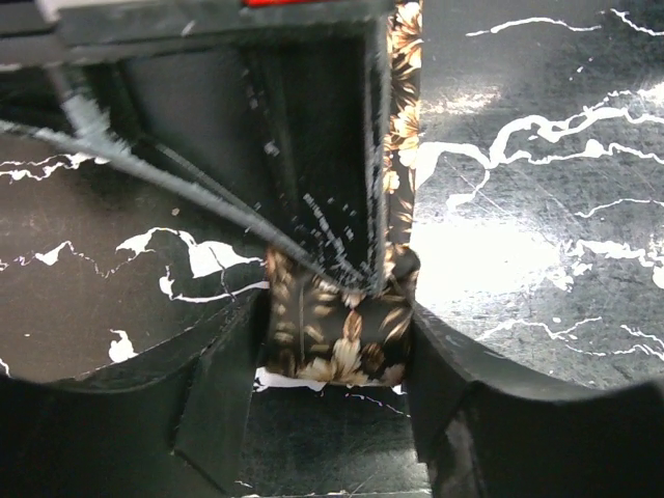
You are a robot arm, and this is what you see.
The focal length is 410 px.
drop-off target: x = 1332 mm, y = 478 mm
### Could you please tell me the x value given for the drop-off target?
1332 mm

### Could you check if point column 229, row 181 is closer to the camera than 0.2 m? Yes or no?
yes

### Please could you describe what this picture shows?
A black gripper closes around a dark strip of fabric with a tan and brown floral pattern, lying on a glossy black marble-look surface with white veins.

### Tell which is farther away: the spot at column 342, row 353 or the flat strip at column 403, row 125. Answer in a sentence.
Comparing the spot at column 342, row 353 with the flat strip at column 403, row 125, the object at greater depth is the flat strip.

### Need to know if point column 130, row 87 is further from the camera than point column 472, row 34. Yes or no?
no

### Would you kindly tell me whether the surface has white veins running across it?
Yes, it does.

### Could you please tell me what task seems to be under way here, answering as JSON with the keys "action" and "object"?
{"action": "gripping or handling with a gripper", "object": "patterned fabric strip"}

